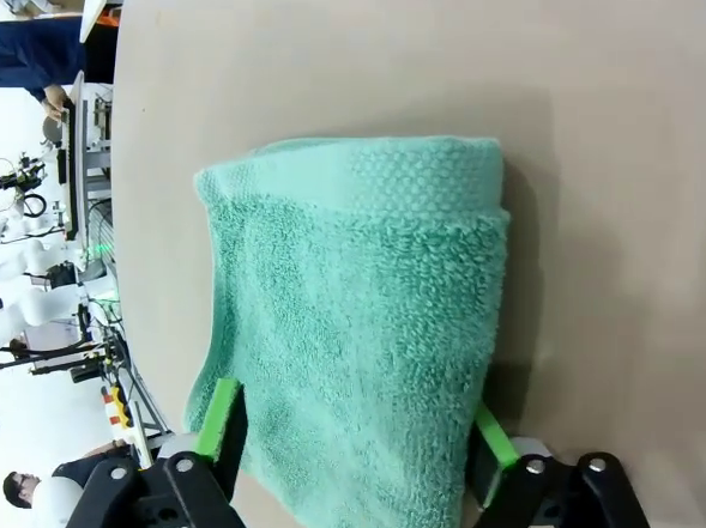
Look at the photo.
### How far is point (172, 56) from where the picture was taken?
~33.0 cm

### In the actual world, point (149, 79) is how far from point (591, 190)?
~44.2 cm

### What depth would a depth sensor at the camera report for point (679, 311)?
~8.5 cm

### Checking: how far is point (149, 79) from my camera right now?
~39.6 cm

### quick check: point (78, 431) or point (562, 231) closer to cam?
point (562, 231)

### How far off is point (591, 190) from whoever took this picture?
~10.0 cm

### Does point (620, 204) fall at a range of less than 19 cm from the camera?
yes

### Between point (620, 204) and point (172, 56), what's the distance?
~36.8 cm

